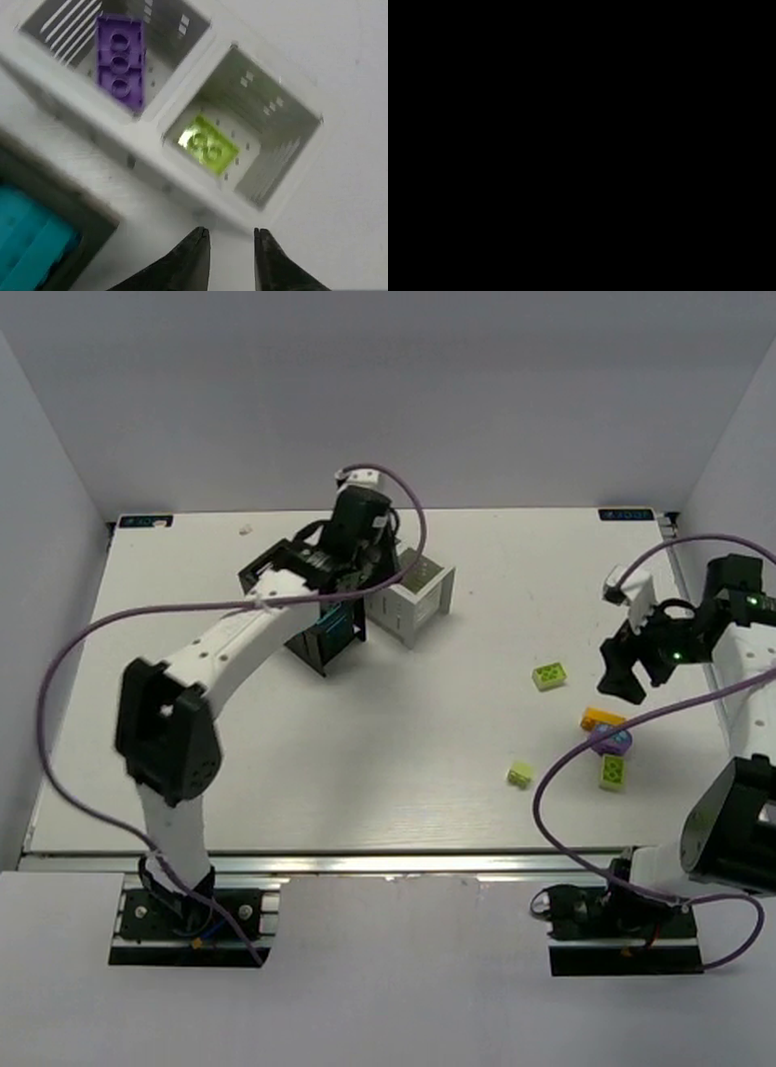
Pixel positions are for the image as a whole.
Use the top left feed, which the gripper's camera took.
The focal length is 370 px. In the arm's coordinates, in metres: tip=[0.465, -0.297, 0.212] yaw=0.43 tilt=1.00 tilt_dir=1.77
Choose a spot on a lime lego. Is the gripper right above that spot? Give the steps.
Lime lego: at (207, 146)
Where the gripper would land: (170, 228)
Gap right in the picture ≈ 0.028 m
Gap up in the picture ≈ 0.073 m
Picture right, in the arm's axes = (cos(yaw), sin(yaw)) = (cos(0.43), sin(0.43)) = (0.909, 0.417)
Picture up, in the arm's axes = (-sin(yaw), cos(yaw)) = (-0.417, 0.909)
Move = gap right × picture right + gap up × picture up = 0.028 × (0.909, 0.417) + 0.073 × (-0.417, 0.909) = (-0.005, 0.078) m
Goal = tip + move = (0.465, -0.297) + (-0.005, 0.078) = (0.460, -0.219) m
Length of the move = √((-0.005)² + 0.078²) = 0.078 m
Lined up (within 0.02 m)? 0.078 ≥ 0.02, so no
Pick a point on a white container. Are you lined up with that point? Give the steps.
White container: at (154, 167)
Where the gripper would land: (170, 228)
Gap right in the picture ≈ -0.025 m
Gap up in the picture ≈ 0.037 m
Picture right, in the arm's axes = (cos(yaw), sin(yaw)) = (cos(0.43), sin(0.43)) = (0.909, 0.417)
Picture up, in the arm's axes = (-sin(yaw), cos(yaw)) = (-0.417, 0.909)
Move = gap right × picture right + gap up × picture up = -0.025 × (0.909, 0.417) + 0.037 × (-0.417, 0.909) = (-0.038, 0.023) m
Goal = tip + move = (0.465, -0.297) + (-0.038, 0.023) = (0.427, -0.274) m
Length of the move = √((-0.038)² + 0.023²) = 0.044 m
Lined up (within 0.02 m)? 0.044 ≥ 0.02, so no
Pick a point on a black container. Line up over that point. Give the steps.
Black container: at (57, 187)
Where the gripper would land: (170, 228)
Gap right in the picture ≈ -0.075 m
Gap up in the picture ≈ 0.023 m
Picture right, in the arm's axes = (cos(yaw), sin(yaw)) = (cos(0.43), sin(0.43)) = (0.909, 0.417)
Picture up, in the arm's axes = (-sin(yaw), cos(yaw)) = (-0.417, 0.909)
Move = gap right × picture right + gap up × picture up = -0.075 × (0.909, 0.417) + 0.023 × (-0.417, 0.909) = (-0.078, -0.010) m
Goal = tip + move = (0.465, -0.297) + (-0.078, -0.010) = (0.387, -0.307) m
Length of the move = √((-0.078)² + (-0.010)²) = 0.079 m
Lined up before the move (within 0.02 m)? 0.079 ≥ 0.02, so no
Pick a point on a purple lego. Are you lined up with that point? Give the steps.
Purple lego: at (119, 57)
Where the gripper would land: (170, 228)
Gap right in the picture ≈ -0.047 m
Gap up in the picture ≈ 0.121 m
Picture right, in the arm's axes = (cos(yaw), sin(yaw)) = (cos(0.43), sin(0.43)) = (0.909, 0.417)
Picture up, in the arm's axes = (-sin(yaw), cos(yaw)) = (-0.417, 0.909)
Move = gap right × picture right + gap up × picture up = -0.047 × (0.909, 0.417) + 0.121 × (-0.417, 0.909) = (-0.093, 0.090) m
Goal = tip + move = (0.465, -0.297) + (-0.093, 0.090) = (0.372, -0.207) m
Length of the move = √((-0.093)² + 0.090²) = 0.129 m
Lined up (within 0.02 m)? 0.129 ≥ 0.02, so no
